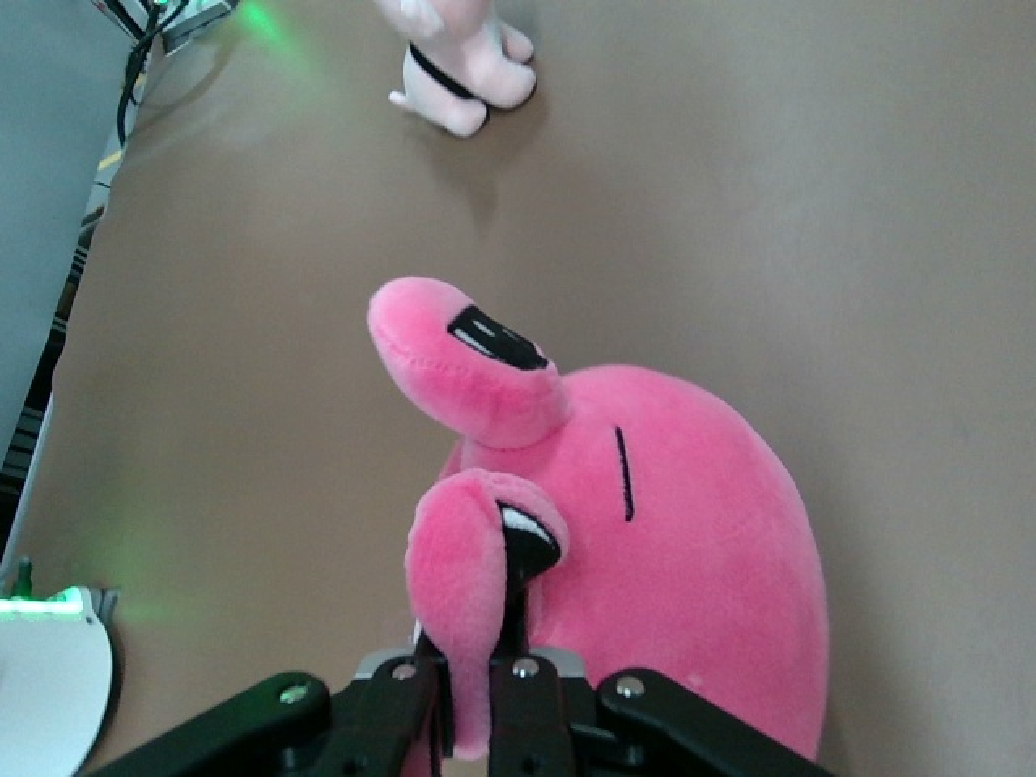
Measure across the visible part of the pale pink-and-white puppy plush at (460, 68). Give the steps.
Actual size ≈ 11.2 cm
Edge pixels: (403, 68), (531, 68)
Apparent size = 531 − 403 = 128 px
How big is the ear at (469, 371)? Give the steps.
Actual size ≈ 5.9 cm
Edge pixels: (370, 300), (552, 430)
Apparent size = √((552 − 370)² + (430 − 300)²) = 224 px
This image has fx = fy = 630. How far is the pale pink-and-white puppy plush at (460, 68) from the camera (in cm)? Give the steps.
Depth = focal length × actual size / apparent size = 630 × 11.2 / 128 = 55.1 cm
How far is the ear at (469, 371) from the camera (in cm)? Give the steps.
Depth = focal length × actual size / apparent size = 630 × 5.9 / 224 = 16.6 cm
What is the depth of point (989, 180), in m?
0.358
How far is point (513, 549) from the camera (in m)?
0.134
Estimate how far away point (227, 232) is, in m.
0.710
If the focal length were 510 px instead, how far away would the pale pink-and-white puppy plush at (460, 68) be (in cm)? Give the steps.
Depth = focal length × actual size / apparent size = 510 × 11.2 / 128 = 44.6 cm
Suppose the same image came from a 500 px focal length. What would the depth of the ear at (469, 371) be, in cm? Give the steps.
Depth = focal length × actual size / apparent size = 500 × 5.9 / 224 = 13.2 cm
